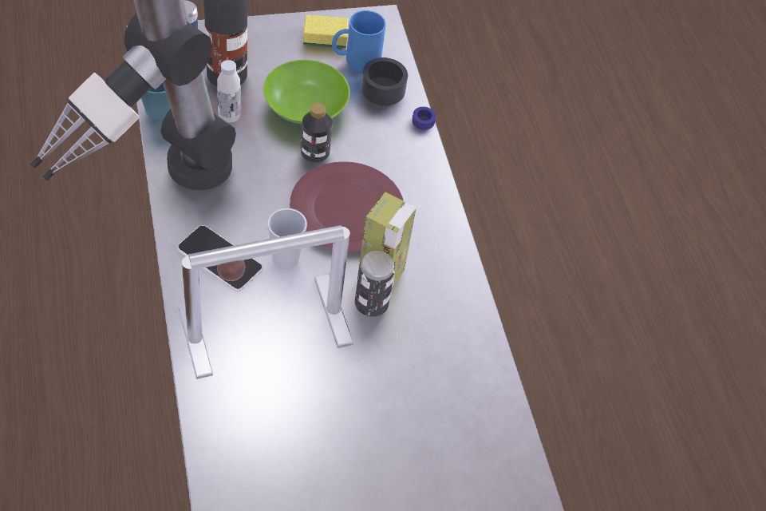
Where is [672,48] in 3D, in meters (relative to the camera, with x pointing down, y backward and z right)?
(-0.725, -4.023, 1.013)

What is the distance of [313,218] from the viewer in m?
2.28

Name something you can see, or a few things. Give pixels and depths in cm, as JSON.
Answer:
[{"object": "plate", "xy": [341, 197], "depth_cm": 232.0}, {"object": "jar", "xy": [374, 283], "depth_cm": 206.9}]

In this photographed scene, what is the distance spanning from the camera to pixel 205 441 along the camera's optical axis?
197.5 cm

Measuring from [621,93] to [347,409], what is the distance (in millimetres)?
2178

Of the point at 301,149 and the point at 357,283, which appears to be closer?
the point at 357,283

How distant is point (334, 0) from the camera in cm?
400.3

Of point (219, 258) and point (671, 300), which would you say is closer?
point (219, 258)

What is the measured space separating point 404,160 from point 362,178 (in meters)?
0.11

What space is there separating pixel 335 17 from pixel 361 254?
0.70 meters

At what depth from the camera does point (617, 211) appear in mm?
3552

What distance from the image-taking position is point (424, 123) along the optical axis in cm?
244.3

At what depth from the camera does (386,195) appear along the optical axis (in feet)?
6.84

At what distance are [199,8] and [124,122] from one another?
6.937 ft

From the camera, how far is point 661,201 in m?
3.59

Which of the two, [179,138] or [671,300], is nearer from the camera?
[179,138]

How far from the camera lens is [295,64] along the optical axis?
248.3cm

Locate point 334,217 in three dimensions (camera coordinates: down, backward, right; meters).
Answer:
(-0.075, -2.288, -0.096)
